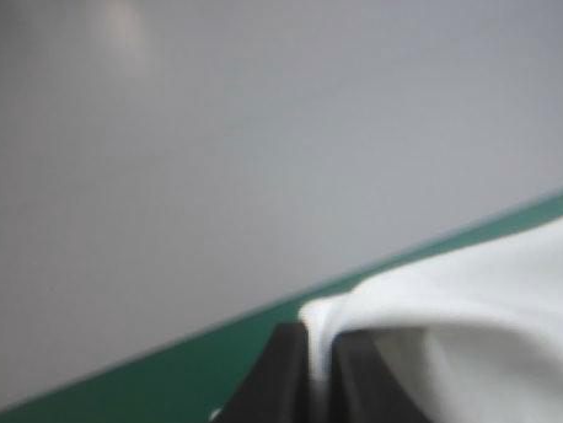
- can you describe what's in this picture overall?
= it's a blurry close-up with a big plain pale grey area across the top and a dark green area below it. a thin white, soft-looking thing comes in from the right, and dark gripper fingers are at the bottom by its edge.
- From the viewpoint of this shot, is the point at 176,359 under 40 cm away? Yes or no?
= No
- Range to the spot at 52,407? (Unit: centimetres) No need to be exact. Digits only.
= 73
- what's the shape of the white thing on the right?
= it's a thin, curved sheet that bends down into a fold at its left end.
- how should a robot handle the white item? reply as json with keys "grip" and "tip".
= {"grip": "light pinch on the folded edge", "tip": "move slowly, since it looks thin and floppy and could slip or snag"}
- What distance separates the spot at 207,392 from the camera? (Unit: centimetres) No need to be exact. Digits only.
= 67
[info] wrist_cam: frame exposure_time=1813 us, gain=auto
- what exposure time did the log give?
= the log gives an exposure time of 1813 us.
